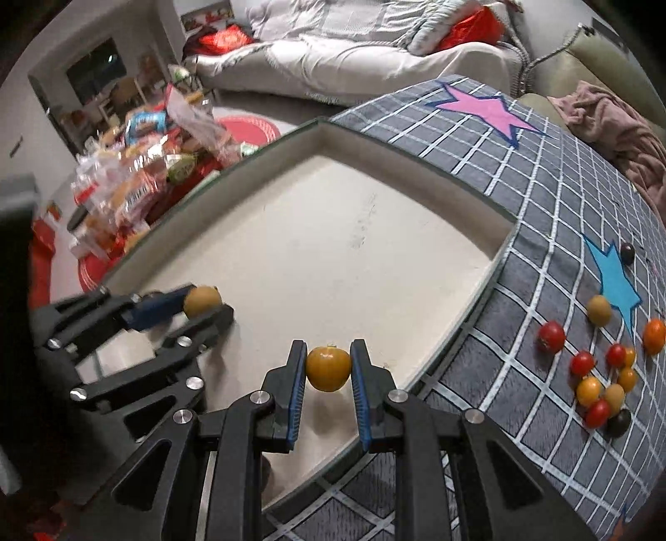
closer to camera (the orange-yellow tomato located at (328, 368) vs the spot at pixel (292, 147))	orange-yellow tomato located at (328, 368)
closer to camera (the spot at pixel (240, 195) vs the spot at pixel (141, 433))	spot at pixel (141, 433)
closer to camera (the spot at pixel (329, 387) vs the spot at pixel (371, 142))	spot at pixel (329, 387)
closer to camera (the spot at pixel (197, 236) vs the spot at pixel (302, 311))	spot at pixel (302, 311)
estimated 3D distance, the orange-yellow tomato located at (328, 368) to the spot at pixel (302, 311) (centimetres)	5.9
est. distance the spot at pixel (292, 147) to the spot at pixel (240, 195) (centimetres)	6.6
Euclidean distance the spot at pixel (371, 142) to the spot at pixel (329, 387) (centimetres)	19.6
